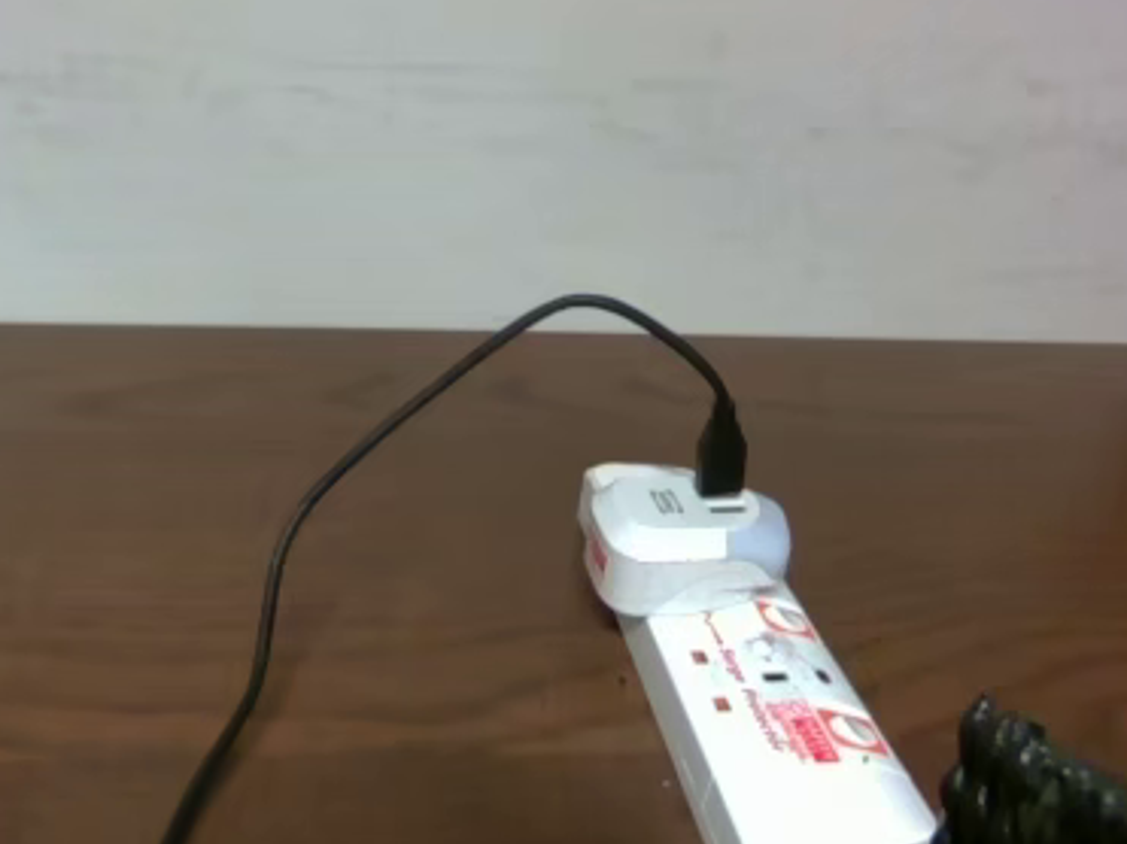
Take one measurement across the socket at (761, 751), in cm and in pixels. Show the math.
Real span ~ 6.4 cm
Opposite edges: (682, 784), (868, 709)
Span in the image = sqrt((868 - 682)**2 + (784 - 709)**2) = 201 px
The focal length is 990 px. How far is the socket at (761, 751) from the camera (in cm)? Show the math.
Depth = focal length * real span / span in the image = 990 * 6.4 / 201 = 31.5 cm
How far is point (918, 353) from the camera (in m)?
0.628
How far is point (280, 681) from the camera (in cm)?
34.4
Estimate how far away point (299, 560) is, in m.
0.405
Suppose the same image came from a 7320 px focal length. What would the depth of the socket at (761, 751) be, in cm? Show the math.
Depth = focal length * real span / span in the image = 7320 * 6.4 / 201 = 233.1 cm
